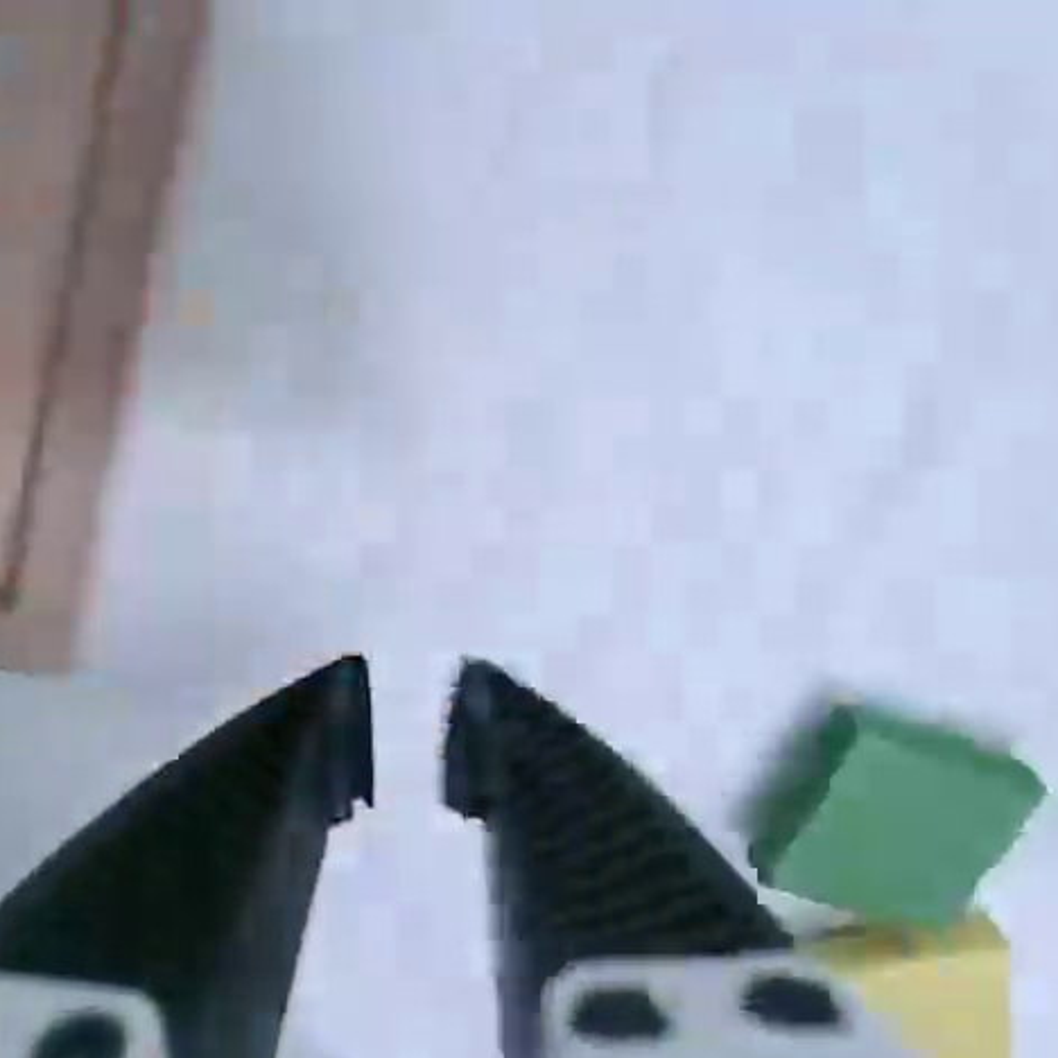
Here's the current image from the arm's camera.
The camera is separated from the green square seen at (905, 812) by 17.2 centimetres.
Measured across, the green square seen at (905, 812) comes to 3.7 centimetres.
